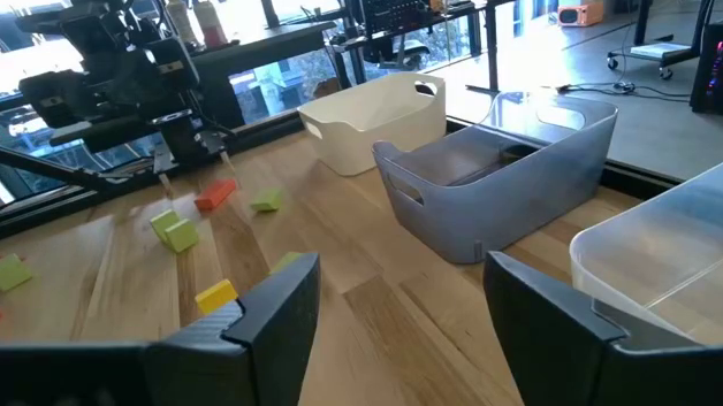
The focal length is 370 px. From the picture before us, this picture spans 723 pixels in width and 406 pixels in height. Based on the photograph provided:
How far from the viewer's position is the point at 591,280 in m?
0.17

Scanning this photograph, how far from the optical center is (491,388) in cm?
22.2

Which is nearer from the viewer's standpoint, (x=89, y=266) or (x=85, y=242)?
(x=89, y=266)

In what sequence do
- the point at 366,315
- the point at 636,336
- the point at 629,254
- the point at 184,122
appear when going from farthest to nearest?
the point at 184,122
the point at 366,315
the point at 629,254
the point at 636,336

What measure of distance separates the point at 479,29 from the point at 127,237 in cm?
426.9

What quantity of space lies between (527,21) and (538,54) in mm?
640

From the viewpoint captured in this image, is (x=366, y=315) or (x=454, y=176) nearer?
(x=366, y=315)

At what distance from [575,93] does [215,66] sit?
9.347 feet

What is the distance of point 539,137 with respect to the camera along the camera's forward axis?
414 millimetres

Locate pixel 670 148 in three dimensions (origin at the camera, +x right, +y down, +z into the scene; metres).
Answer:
(1.673, -0.293, 1.958)

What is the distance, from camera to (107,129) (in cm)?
92.2

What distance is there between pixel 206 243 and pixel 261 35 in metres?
0.91

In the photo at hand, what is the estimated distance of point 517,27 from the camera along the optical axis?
4288 mm

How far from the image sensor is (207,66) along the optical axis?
1.01 meters

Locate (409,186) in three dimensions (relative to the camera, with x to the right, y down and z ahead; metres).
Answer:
(0.045, -0.015, 0.346)

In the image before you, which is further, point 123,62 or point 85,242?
point 85,242

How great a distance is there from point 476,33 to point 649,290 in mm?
4315

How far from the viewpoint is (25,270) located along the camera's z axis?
1.516 ft

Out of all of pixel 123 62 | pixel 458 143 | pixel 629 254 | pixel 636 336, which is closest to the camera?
pixel 636 336

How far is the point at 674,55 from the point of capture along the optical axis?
2.66 m

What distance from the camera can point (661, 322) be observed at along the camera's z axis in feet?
0.49

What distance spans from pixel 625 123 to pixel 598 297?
8.870ft

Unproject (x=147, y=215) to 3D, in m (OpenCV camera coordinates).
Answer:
(-0.312, 0.019, 0.551)
